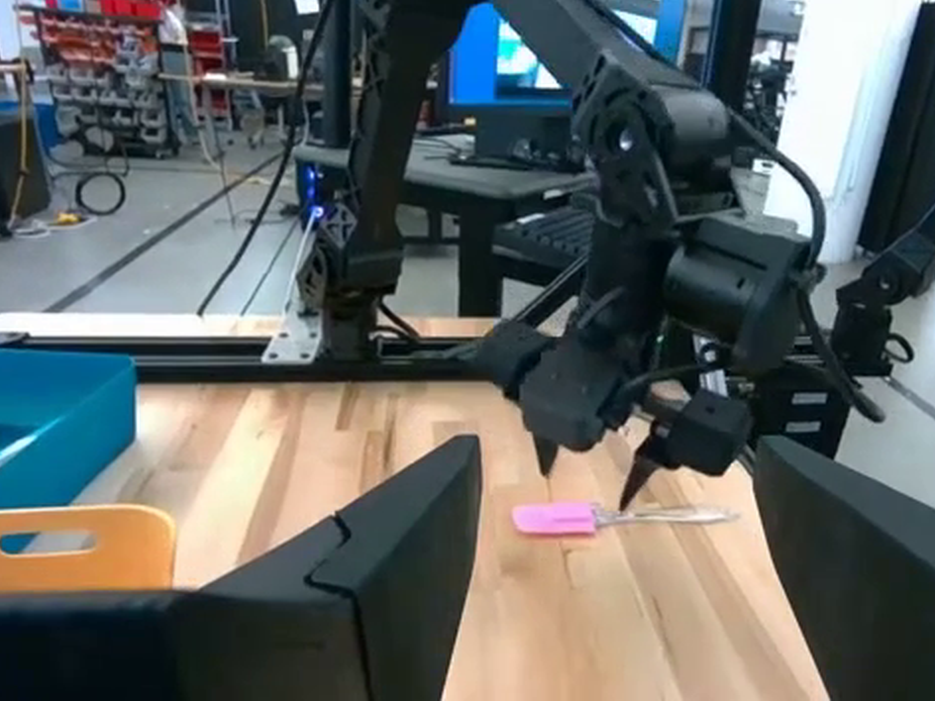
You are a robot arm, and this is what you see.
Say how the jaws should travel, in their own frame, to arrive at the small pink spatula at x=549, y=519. left 21mm, down 230mm, forward 315mm
